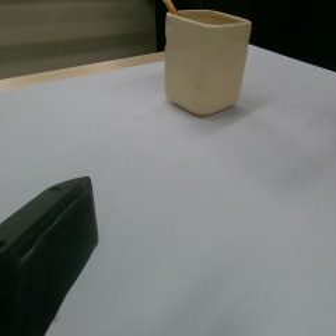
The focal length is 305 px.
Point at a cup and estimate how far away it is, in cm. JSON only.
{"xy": [206, 63], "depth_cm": 34.4}
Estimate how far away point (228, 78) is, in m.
0.375
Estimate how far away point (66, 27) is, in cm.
143.2
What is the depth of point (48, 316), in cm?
6.6
